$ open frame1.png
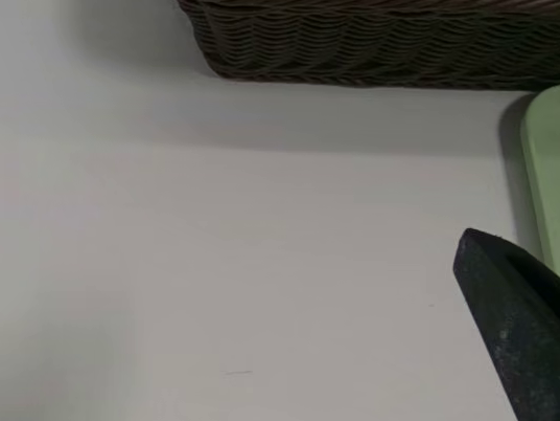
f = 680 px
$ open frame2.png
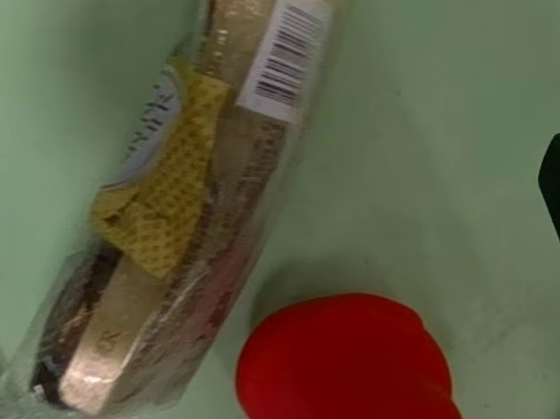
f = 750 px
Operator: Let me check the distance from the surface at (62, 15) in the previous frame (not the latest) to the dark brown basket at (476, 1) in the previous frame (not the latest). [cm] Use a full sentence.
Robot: The dark brown basket at (476, 1) in the previous frame (not the latest) lies at a distance from the surface at (62, 15) in the previous frame (not the latest) of about 24.9cm.
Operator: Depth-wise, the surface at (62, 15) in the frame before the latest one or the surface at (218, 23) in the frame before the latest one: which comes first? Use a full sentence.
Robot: Between the surface at (62, 15) in the frame before the latest one and the surface at (218, 23) in the frame before the latest one, the one closer to the camera is the surface at (218, 23) in the frame before the latest one.
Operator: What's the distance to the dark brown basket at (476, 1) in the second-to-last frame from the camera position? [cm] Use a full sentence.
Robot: Seen from the camera, the dark brown basket at (476, 1) in the second-to-last frame lies at a depth of 31.9cm.
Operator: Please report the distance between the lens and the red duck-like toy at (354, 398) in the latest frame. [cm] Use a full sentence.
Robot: Along the camera's viewing axis, the red duck-like toy at (354, 398) in the latest frame is 16.2cm out.
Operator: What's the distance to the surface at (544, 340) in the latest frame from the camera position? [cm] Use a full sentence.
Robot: In camera coordinates, the surface at (544, 340) in the latest frame has a depth of 19.6cm.
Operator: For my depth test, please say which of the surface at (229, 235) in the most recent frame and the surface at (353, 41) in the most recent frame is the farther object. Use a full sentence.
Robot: Of the surface at (229, 235) in the most recent frame and the surface at (353, 41) in the most recent frame, the more remote from the camera is the surface at (353, 41) in the most recent frame.
